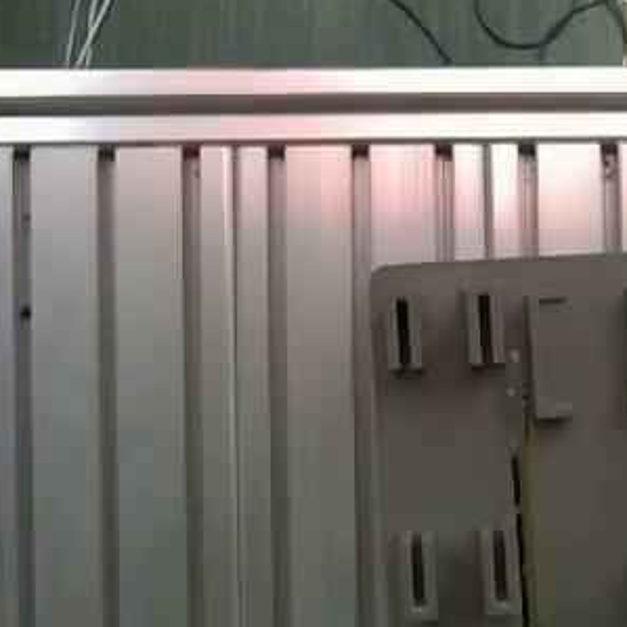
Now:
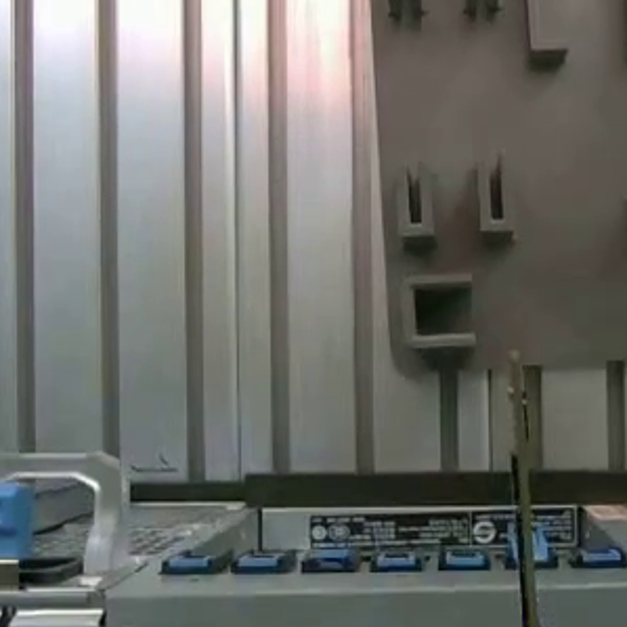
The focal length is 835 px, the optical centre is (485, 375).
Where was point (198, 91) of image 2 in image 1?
[199, 439]
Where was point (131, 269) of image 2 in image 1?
[132, 622]
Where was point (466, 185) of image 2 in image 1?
[469, 542]
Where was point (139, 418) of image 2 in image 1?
out of view
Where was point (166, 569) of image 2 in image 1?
out of view
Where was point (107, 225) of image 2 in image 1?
[109, 578]
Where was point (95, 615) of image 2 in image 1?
out of view
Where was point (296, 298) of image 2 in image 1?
out of view
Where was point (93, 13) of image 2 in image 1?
[93, 362]
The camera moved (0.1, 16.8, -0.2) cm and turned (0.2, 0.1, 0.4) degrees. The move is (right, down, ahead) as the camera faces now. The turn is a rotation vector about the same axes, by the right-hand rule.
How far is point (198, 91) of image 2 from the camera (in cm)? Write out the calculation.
Match in image 1: (199, 439)
Lens distortion: small
Without the rotation = (199, 439) rotated by (-0.2, -0.1, -0.4) degrees = (198, 444)
Shift in y = 444 − 91 = 353 px
Pixels from centre = 444 − 375 = 69 px
Depth = (focal length × move down − pixels from centre × move ahead) ÷ shift = (835 × 16.8 − 69 × (-0.2)) ÷ 353 = (14028 − (-13.8)) ÷ 353 = 14041.8 ÷ 353 = 39.8 cm
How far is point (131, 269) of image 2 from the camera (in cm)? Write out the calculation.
Match in image 1: (132, 622)
Lens distortion: small
Without the rotation = (132, 622) rotated by (-0.2, -0.1, -0.4) degrees = (132, 628)
Shift in y = 628 − 269 = 359 px
Pixels from centre = 628 − 375 = 253 px
Depth = (focal length × move down − pixels from centre × move ahead) ÷ shift = (835 × 16.8 − 253 × (-0.2)) ÷ 359 = (14028 − (-50.6)) ÷ 359 = 14078.6 ÷ 359 = 39.2 cm
